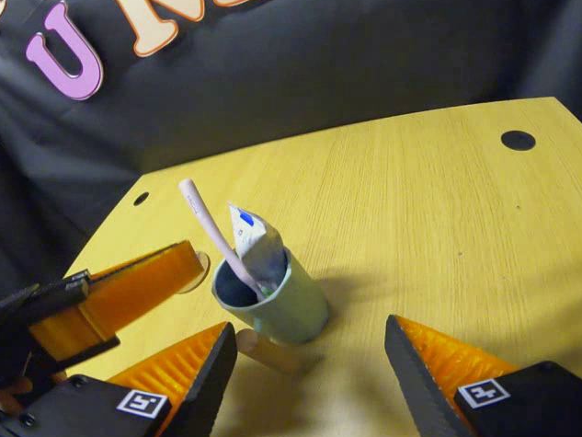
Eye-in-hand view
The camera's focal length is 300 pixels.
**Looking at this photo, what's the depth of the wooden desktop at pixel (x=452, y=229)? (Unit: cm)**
About 29.5 cm

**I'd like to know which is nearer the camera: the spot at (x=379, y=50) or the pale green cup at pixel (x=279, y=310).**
The pale green cup at pixel (x=279, y=310)

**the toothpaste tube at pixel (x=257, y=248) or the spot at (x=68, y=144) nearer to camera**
The toothpaste tube at pixel (x=257, y=248)

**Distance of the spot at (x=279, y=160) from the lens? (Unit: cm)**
About 57.7 cm

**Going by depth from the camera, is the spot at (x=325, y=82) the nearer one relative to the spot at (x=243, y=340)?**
No

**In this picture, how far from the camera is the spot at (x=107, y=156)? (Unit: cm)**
About 75.7 cm

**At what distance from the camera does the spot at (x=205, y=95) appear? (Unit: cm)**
About 58.8 cm

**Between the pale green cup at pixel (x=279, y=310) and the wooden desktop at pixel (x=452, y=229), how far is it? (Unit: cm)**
About 20.9 cm

